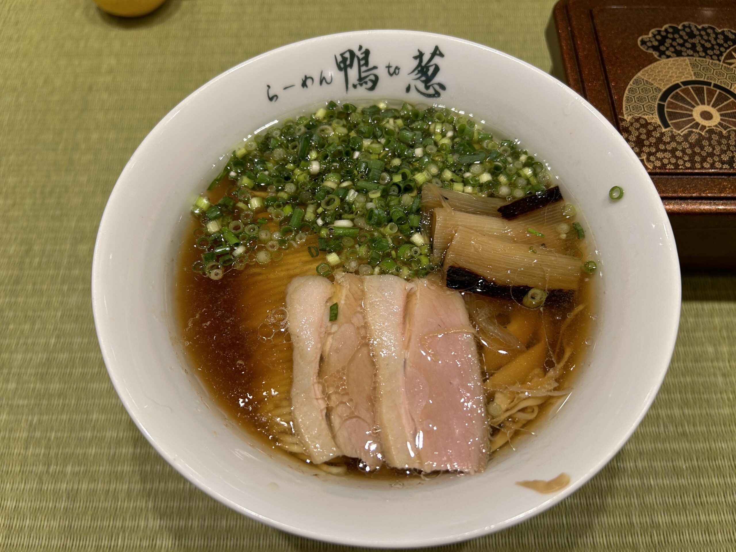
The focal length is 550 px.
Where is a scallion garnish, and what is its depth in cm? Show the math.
Location: (353, 187)
Opposite edges: (200, 219), (533, 157)
Size in the image = √((533 − 200)² + (219 − 157)²) = 339 px
Actual size ≈ 12.5 cm
Distance from the camera = focal length × actual size ÷ size in the image = 550 × 12.5 ÷ 339 = 20.3 cm
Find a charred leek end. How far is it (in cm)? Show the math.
Location: (531, 203)
Opposite edges: (500, 213), (561, 192)
Size in the image = √((561 − 500)² + (213 − 192)²) = 65 px
Actual size ≈ 2.2 cm
Distance from the camera = focal length × actual size ÷ size in the image = 550 × 2.2 ÷ 65 = 18.6 cm
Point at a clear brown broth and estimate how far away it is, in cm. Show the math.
Location: (268, 358)
Opposite edges: (180, 331), (581, 363)
Size in the image = √((581 − 180)² + (363 − 331)²) = 402 px
Actual size ≈ 13.5 cm
Distance from the camera = focal length × actual size ÷ size in the image = 550 × 13.5 ÷ 402 = 18.5 cm
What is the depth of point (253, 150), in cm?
20.7
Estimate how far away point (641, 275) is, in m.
0.16
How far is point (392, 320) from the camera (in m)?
0.17
